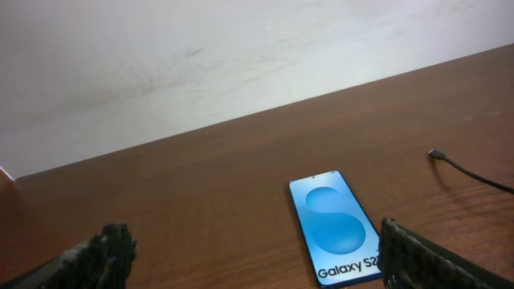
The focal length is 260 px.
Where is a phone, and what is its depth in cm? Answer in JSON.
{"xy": [338, 229], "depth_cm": 28.6}
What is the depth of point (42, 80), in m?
0.543
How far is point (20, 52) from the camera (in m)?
0.514
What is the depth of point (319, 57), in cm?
58.7
